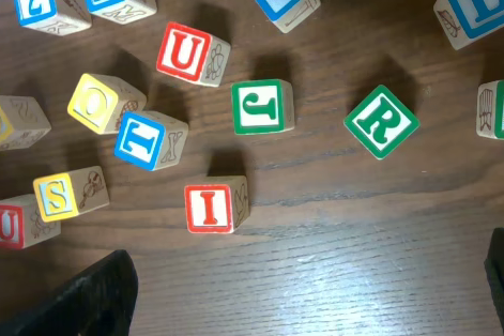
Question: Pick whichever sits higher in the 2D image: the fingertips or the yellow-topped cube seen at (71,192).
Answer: the yellow-topped cube seen at (71,192)

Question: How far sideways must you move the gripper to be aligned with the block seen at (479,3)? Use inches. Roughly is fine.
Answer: 4 inches right

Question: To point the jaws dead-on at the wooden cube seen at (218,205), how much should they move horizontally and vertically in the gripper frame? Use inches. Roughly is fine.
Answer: 2 inches left, then 2 inches down

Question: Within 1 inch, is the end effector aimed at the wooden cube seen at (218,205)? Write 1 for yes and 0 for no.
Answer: 0

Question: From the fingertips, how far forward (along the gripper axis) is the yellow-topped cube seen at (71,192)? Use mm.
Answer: 120 millimeters

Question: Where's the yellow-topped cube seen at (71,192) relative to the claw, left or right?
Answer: left

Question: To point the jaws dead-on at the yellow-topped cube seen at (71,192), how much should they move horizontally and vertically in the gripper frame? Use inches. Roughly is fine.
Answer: 6 inches left, then 2 inches down

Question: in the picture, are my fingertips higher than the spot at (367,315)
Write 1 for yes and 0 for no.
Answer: 1

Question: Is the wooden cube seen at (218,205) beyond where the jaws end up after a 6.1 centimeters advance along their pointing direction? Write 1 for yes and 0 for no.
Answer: 1

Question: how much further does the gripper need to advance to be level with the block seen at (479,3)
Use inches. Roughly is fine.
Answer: 5 inches

